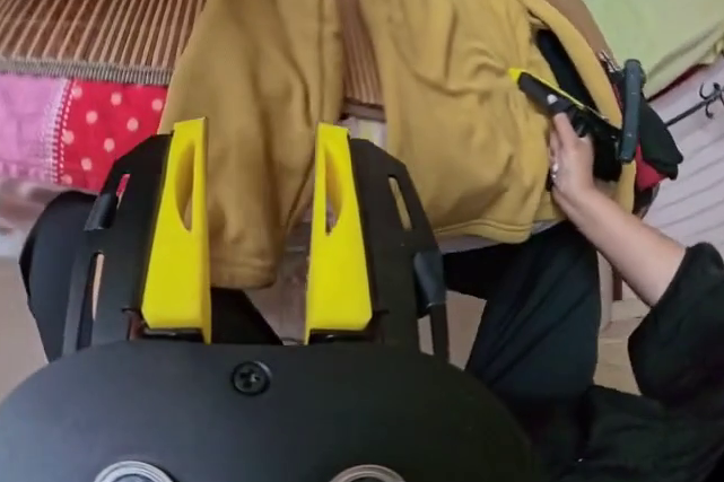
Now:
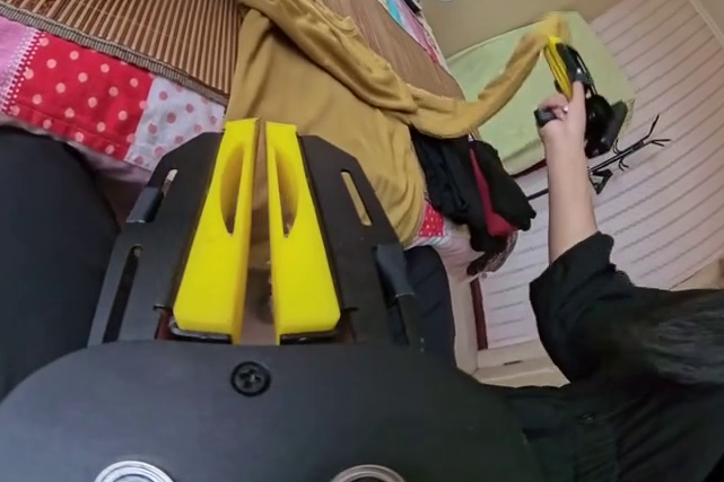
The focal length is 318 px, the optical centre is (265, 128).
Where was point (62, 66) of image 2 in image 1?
[105, 116]
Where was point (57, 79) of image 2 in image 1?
[102, 135]
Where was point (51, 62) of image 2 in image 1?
[91, 115]
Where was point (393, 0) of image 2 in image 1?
out of view
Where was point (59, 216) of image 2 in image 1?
hidden
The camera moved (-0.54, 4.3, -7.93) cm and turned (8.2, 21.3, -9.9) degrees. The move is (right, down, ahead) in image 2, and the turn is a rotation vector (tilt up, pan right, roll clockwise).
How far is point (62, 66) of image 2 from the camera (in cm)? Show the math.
Same point in image 1: (105, 116)
Lens distortion: too large to triangulate
Depth by eye ≈ 22.6 cm
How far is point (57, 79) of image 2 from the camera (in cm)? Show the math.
Same point in image 1: (102, 135)
Lens distortion: too large to triangulate
Depth by eye ≈ 22.1 cm
